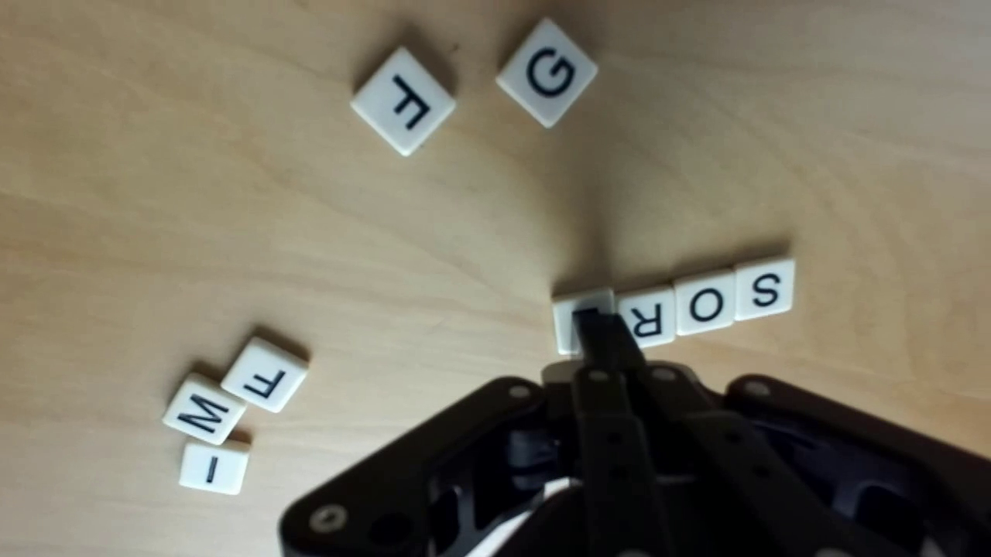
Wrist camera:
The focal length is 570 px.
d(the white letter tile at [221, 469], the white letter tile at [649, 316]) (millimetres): 142
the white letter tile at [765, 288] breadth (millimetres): 18
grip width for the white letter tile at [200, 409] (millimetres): 19
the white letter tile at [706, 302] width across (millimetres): 18
